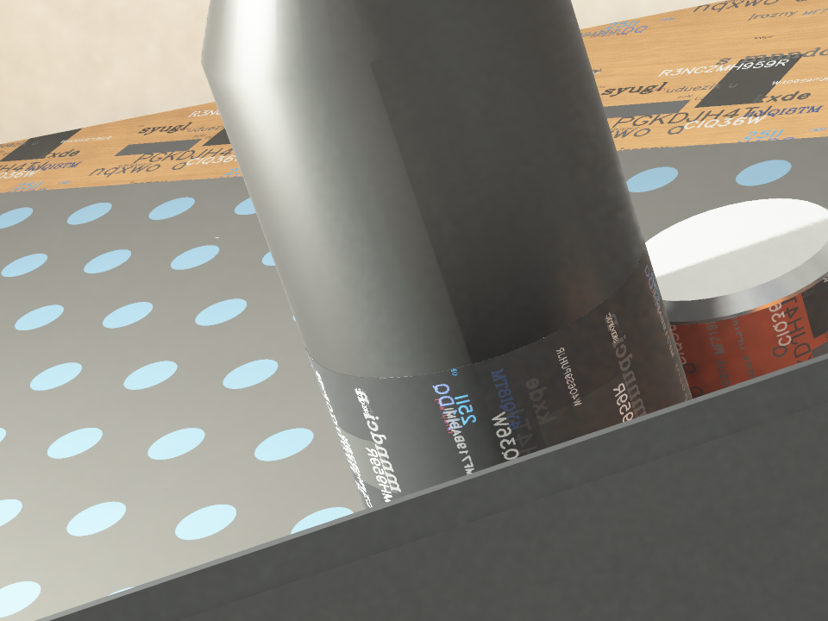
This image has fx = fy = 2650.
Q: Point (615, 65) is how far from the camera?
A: Its depth is about 330.1 cm.
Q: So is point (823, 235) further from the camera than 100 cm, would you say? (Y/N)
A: N
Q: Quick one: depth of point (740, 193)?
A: Estimated at 105.9 cm.
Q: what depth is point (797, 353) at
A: About 69.1 cm from the camera.
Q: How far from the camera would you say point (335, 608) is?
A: 51.4 cm.
